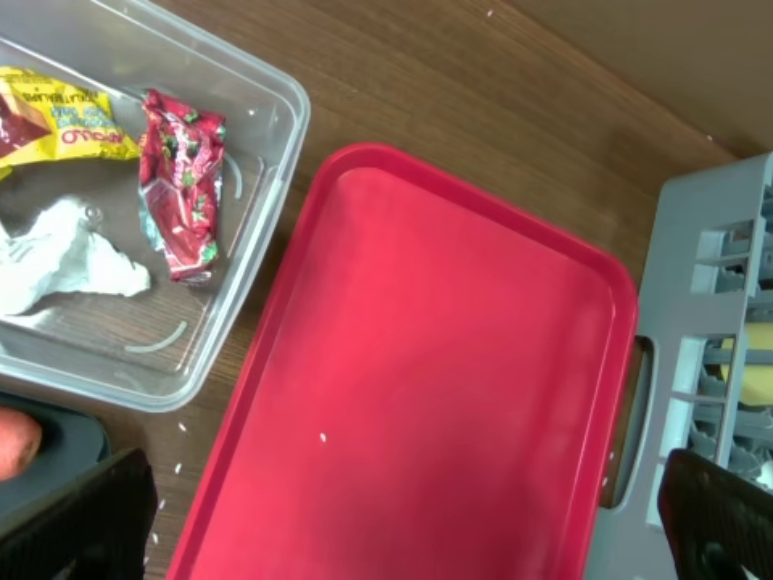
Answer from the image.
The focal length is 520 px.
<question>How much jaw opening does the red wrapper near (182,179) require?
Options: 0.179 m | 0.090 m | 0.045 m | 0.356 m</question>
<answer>0.045 m</answer>
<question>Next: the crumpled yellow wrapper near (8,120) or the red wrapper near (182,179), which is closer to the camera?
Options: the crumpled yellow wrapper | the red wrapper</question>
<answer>the crumpled yellow wrapper</answer>
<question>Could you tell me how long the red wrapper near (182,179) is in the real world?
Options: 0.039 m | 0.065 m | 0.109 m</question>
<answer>0.109 m</answer>
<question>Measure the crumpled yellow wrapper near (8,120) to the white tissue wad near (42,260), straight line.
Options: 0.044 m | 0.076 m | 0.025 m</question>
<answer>0.076 m</answer>
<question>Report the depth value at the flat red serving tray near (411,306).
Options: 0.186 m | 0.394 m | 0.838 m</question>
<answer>0.394 m</answer>
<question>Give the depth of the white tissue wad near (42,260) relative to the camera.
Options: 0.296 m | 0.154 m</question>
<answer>0.296 m</answer>
